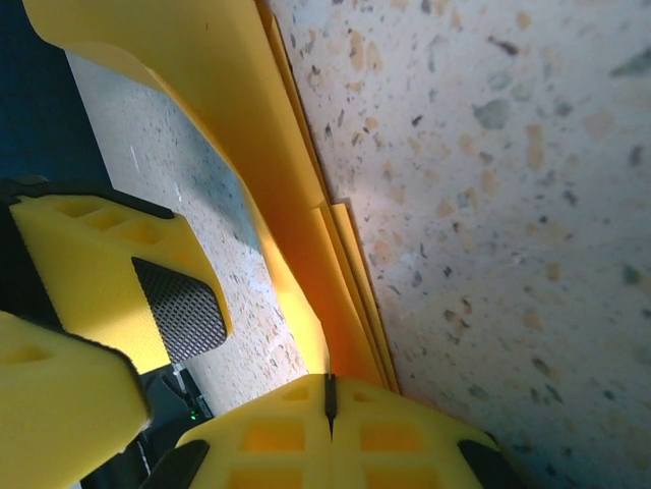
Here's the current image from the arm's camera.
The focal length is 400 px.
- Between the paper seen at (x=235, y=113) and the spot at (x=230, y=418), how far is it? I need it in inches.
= 2.5
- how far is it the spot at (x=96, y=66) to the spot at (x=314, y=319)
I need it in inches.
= 13.2
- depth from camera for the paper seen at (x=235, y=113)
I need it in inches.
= 3.5
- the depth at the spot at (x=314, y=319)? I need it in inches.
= 3.7
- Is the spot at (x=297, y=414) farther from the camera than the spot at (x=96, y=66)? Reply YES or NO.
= NO.
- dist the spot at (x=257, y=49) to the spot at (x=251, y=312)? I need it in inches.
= 4.3
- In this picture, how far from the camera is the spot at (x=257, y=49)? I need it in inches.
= 3.1
